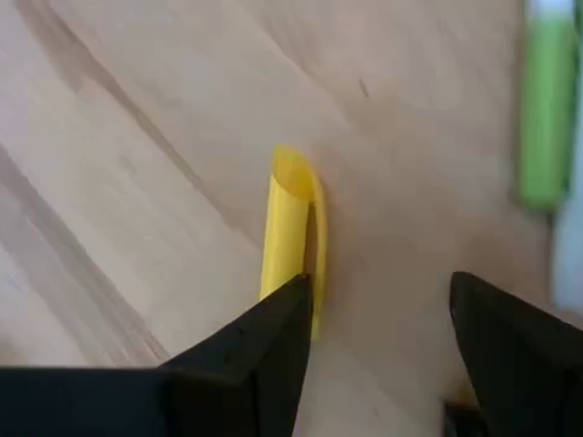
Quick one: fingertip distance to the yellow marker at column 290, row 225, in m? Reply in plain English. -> The gap from the gripper tips to the yellow marker at column 290, row 225 is around 0.030m.
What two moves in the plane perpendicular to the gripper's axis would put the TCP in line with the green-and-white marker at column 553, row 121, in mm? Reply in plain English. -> The sideways and vertical offset from the gripper's axis to the green-and-white marker at column 553, row 121 is 43mm to the right and 44mm up.
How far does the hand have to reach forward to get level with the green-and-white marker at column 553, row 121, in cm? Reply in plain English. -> The axial distance from the jaws to the green-and-white marker at column 553, row 121 is 0.6cm.
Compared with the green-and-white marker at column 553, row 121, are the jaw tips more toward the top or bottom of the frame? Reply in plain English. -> The jaw tips are closer to the bottom edge than the green-and-white marker at column 553, row 121.
